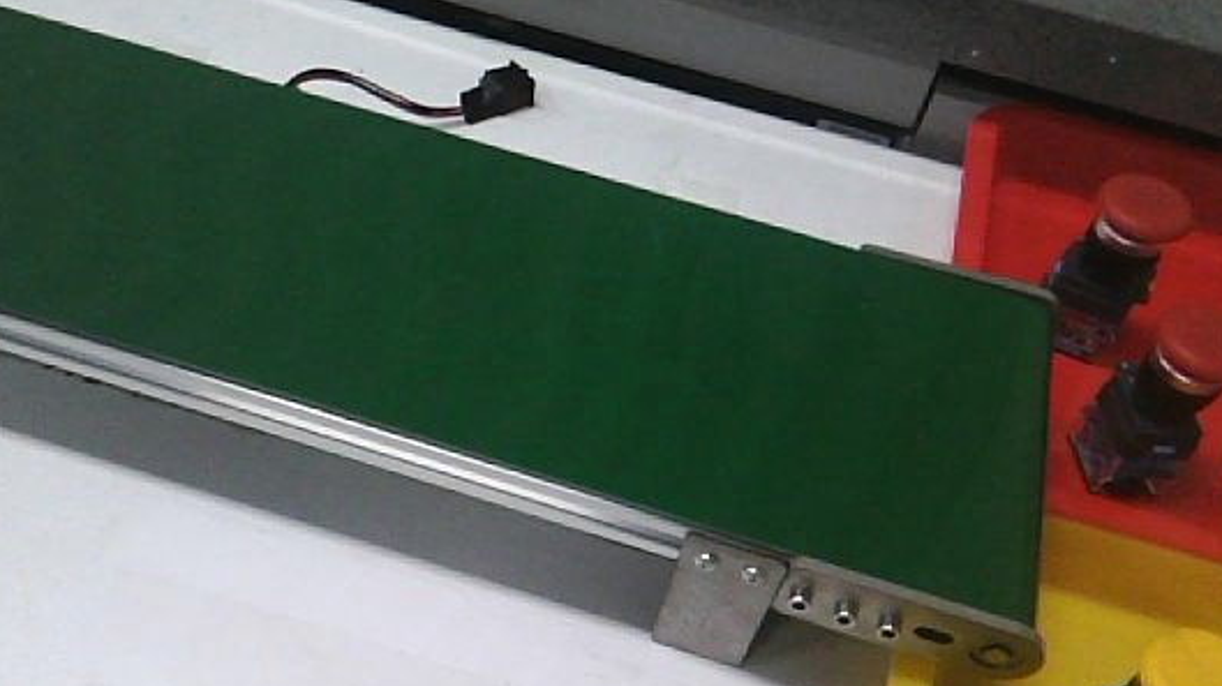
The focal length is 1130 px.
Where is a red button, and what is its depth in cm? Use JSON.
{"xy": [1139, 206], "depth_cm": 45.6}
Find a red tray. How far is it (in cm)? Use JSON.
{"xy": [1038, 162], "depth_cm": 57.1}
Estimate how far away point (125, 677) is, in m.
0.384
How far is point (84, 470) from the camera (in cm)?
43.2
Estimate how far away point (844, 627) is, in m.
0.359
